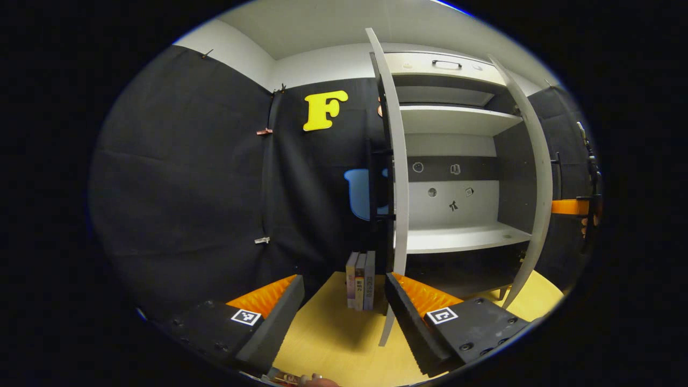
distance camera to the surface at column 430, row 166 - 649 mm.
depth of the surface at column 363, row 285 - 562 mm.
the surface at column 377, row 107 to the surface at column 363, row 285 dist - 1033 mm.
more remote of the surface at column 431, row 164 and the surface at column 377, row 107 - The surface at column 377, row 107.
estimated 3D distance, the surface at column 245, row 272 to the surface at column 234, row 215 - 350 mm.
